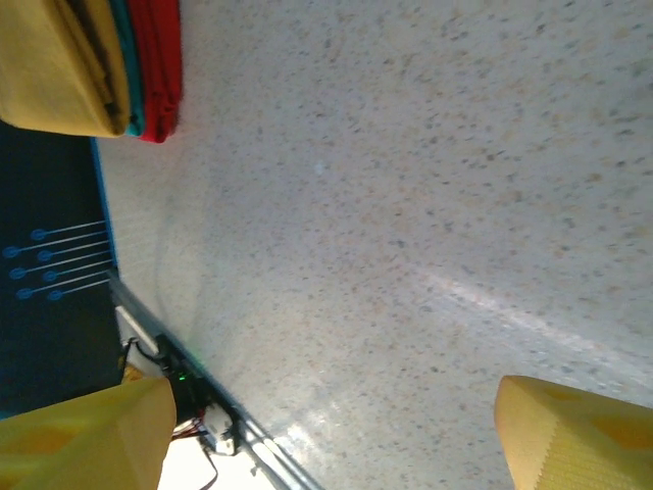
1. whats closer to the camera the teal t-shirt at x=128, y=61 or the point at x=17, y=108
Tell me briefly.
The teal t-shirt at x=128, y=61 is nearer the lens.
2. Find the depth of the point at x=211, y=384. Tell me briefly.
That's 18.9 inches.
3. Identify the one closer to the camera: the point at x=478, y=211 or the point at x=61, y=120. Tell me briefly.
The point at x=478, y=211 is closest.
